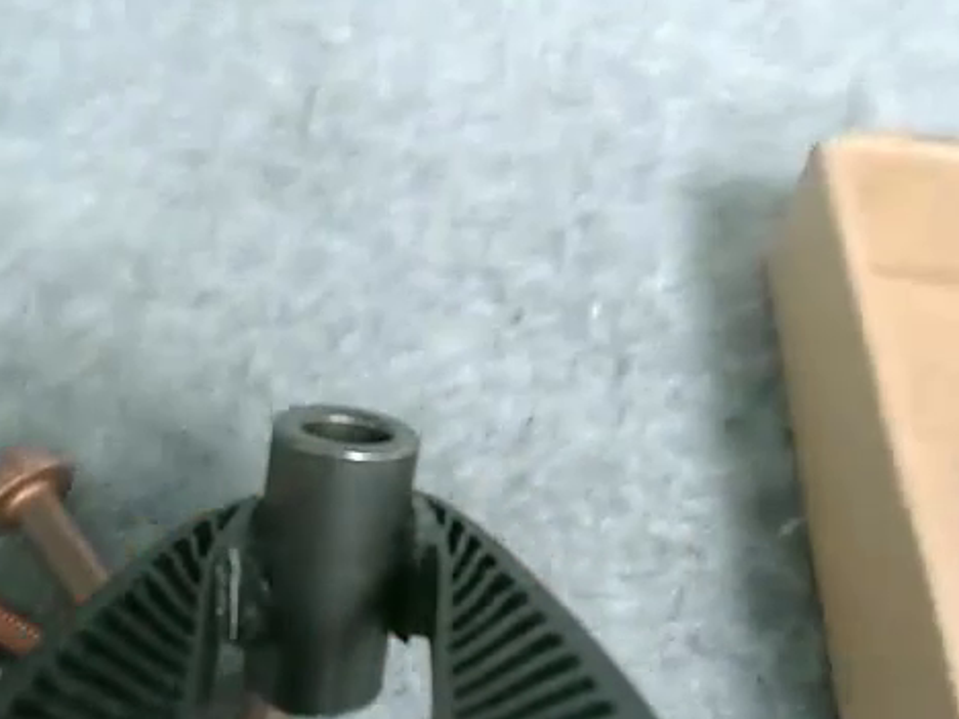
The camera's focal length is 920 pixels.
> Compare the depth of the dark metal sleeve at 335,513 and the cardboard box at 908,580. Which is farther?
The cardboard box
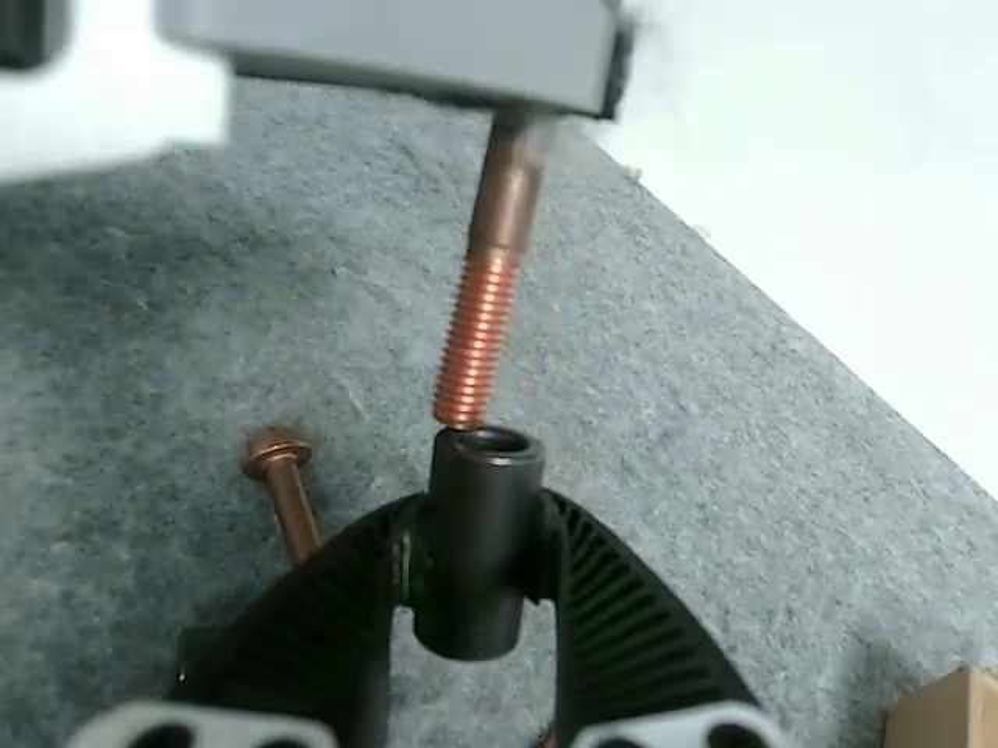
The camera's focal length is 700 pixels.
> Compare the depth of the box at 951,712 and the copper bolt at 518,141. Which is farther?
The box
